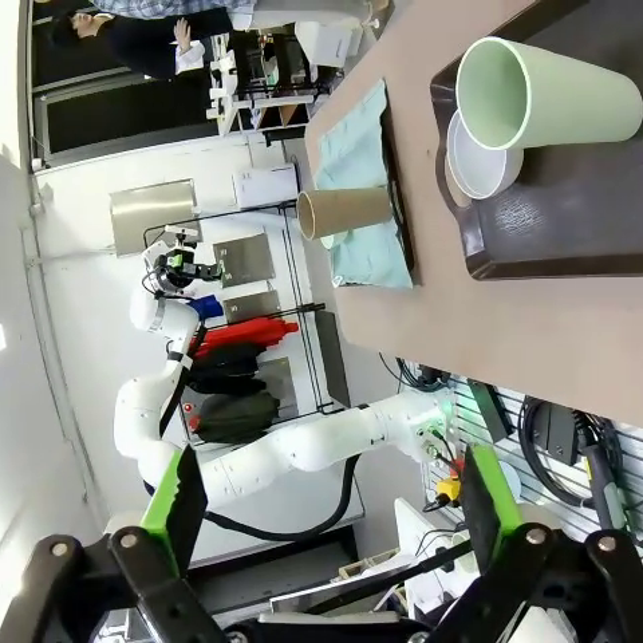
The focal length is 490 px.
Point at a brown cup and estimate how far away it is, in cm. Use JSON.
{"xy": [326, 210], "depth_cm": 79.3}
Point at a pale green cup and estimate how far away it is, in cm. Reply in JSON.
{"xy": [564, 101], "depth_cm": 28.9}
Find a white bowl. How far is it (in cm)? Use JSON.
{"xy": [484, 173], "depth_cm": 54.5}
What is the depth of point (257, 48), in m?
2.926
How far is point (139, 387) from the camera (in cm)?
112.1
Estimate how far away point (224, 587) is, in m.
4.818
